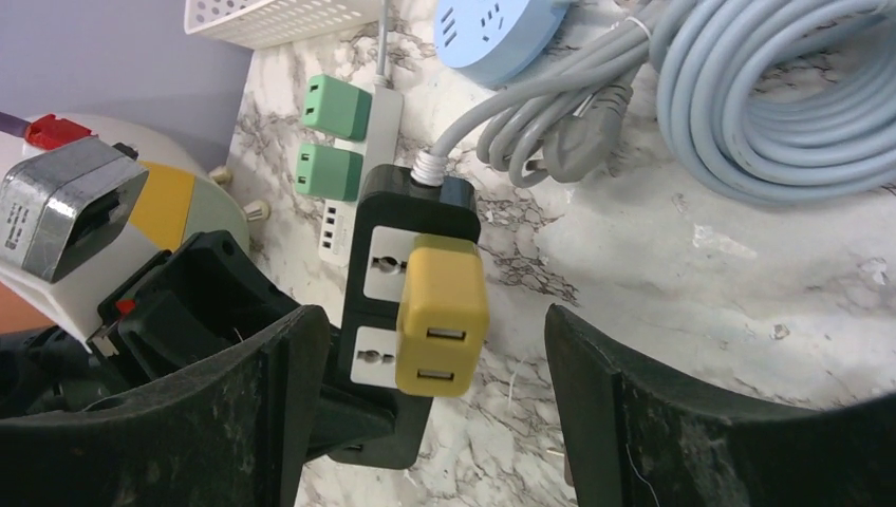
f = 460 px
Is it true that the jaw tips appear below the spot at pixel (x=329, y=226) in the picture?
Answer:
Yes.
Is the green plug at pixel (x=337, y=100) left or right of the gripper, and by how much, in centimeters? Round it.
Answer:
8 centimeters to the left.
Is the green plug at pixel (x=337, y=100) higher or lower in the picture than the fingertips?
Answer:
The green plug at pixel (x=337, y=100) is higher in the picture.
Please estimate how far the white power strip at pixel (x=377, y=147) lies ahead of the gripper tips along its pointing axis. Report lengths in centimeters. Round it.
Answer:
24 centimeters from the fingertips.
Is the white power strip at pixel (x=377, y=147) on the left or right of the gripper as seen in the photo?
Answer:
Going by the photo, left.
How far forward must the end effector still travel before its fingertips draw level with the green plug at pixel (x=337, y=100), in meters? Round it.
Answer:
About 0.24 meters.
